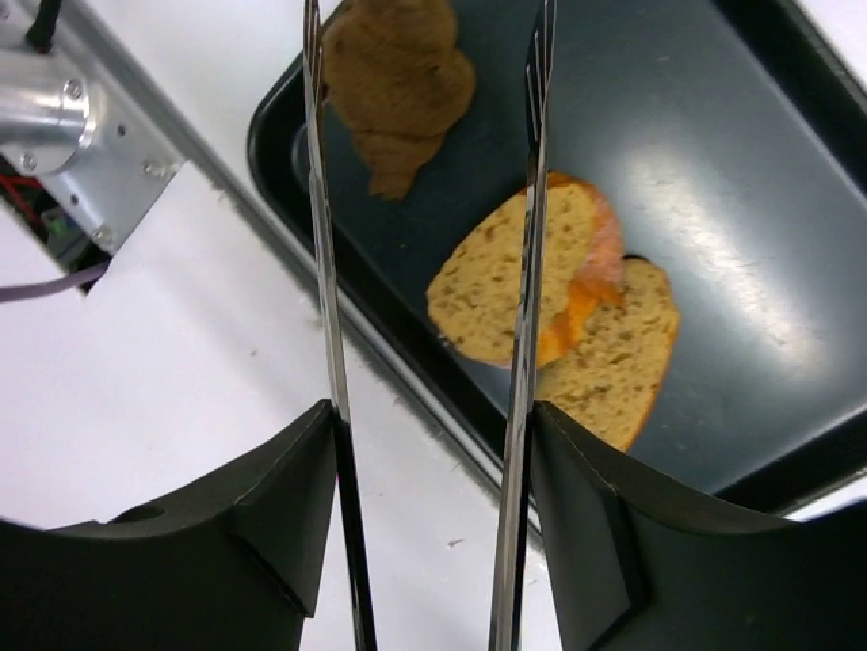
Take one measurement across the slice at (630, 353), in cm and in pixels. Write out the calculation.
Actual span ≈ 4.6 cm
Edges: (585, 324), (662, 374)
Apparent span = √((662 − 585)² + (374 − 324)²) = 92 px
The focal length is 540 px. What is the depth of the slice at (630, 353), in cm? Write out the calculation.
Distance from the camera = focal length × actual span ÷ apparent span = 540 × 4.6 ÷ 92 = 27.0 cm
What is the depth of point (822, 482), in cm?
26.7
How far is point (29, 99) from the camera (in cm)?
29.0
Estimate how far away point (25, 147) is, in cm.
30.9
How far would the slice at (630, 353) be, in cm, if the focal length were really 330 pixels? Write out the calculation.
Distance from the camera = focal length × actual span ÷ apparent span = 330 × 4.6 ÷ 92 = 16.5 cm
